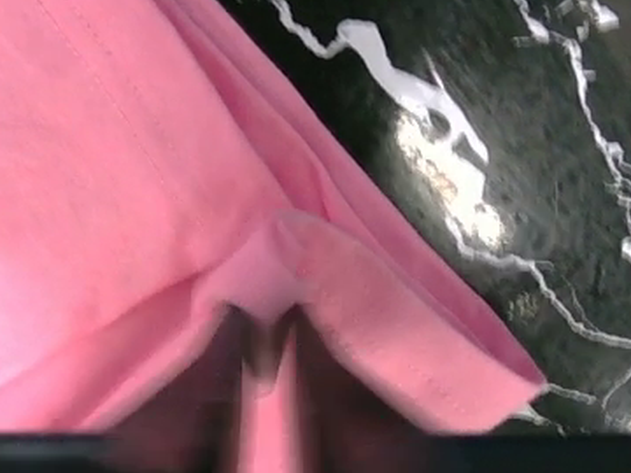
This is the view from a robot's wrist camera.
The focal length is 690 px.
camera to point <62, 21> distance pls 14.4 cm
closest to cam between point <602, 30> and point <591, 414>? point <602, 30>
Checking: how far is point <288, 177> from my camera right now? 15.5 cm
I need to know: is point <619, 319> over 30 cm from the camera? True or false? false
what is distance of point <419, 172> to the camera 16.4 cm
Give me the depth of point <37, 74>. 14.9 cm
